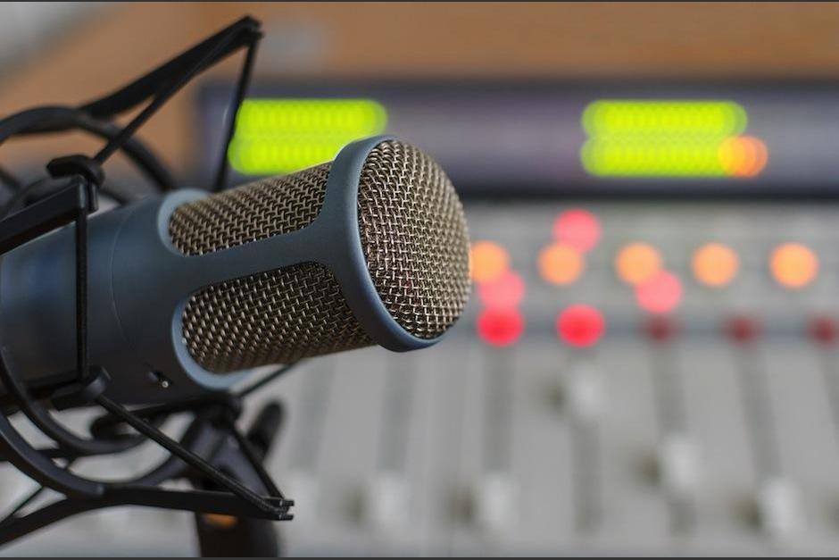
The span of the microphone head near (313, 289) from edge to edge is 44 millimeters.
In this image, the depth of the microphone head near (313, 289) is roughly 309 millimeters.
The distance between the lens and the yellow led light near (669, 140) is 690 millimeters.
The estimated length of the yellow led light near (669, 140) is 94 millimeters.
